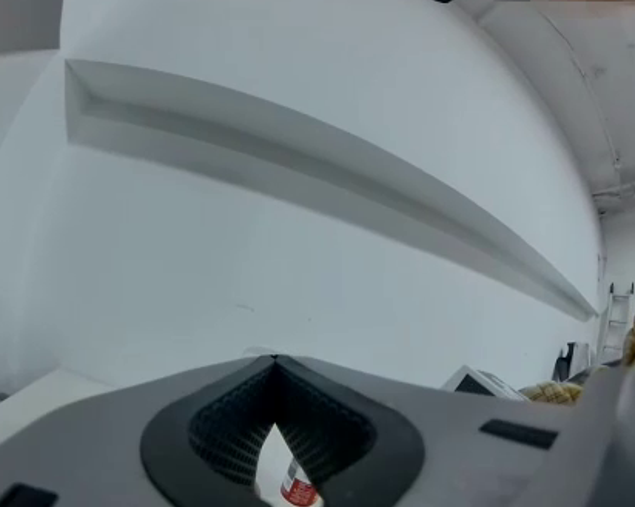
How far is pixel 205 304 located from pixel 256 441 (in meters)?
0.475

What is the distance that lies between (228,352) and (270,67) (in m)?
0.680

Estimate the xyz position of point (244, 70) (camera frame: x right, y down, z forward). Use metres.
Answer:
(-0.143, -0.398, 0.402)

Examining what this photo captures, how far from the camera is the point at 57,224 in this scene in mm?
351

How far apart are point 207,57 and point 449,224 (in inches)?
36.03

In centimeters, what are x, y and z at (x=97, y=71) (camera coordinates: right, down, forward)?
(-48.0, -42.2, 29.4)

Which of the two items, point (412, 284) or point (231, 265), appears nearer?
point (231, 265)

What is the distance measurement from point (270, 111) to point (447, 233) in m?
0.732

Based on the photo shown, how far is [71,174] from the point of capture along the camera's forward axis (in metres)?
0.366

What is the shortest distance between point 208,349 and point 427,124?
0.849m

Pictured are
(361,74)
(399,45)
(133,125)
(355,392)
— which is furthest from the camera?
(399,45)

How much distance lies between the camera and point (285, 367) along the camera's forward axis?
0.098 m

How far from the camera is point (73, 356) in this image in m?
0.353

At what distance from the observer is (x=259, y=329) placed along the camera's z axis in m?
0.549

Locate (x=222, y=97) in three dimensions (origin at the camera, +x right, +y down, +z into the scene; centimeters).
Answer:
(-19.5, -34.2, 41.7)

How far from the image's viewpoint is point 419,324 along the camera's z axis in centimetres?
75.8

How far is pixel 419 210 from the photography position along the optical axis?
0.778 metres

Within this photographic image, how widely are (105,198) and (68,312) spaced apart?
300 millimetres

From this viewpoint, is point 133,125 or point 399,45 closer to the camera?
point 133,125

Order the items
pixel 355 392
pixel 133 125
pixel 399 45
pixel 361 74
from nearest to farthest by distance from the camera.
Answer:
pixel 355 392, pixel 133 125, pixel 361 74, pixel 399 45

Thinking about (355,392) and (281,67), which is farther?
(281,67)

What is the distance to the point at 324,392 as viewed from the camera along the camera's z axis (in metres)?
0.079

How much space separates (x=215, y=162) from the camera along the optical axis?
519 mm
